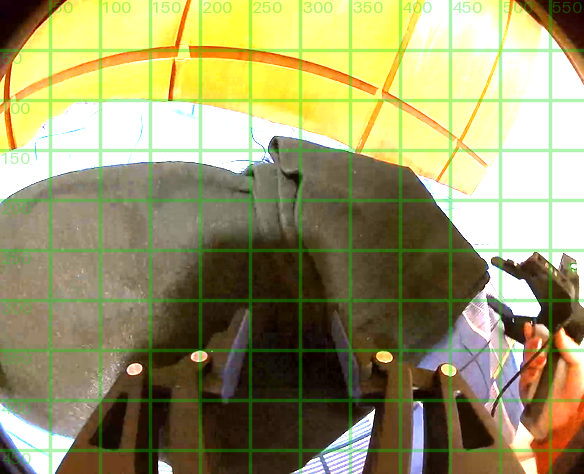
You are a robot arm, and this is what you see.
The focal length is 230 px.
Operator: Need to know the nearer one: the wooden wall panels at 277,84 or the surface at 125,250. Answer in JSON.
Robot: {"value": "surface at 125,250"}
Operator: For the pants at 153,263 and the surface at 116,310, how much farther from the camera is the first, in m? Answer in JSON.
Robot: {"value_m": 0.026}
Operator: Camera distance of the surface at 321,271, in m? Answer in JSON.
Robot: {"value_m": 0.163}
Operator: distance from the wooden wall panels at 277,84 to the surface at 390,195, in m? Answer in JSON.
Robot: {"value_m": 0.275}
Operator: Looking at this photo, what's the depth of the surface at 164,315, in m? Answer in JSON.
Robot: {"value_m": 0.121}
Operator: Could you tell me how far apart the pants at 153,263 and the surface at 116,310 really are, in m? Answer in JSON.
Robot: {"value_m": 0.043}
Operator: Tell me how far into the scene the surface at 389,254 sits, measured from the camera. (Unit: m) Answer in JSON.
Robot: {"value_m": 0.182}
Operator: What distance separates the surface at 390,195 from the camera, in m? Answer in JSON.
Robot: {"value_m": 0.215}
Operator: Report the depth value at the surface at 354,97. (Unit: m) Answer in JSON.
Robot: {"value_m": 0.354}
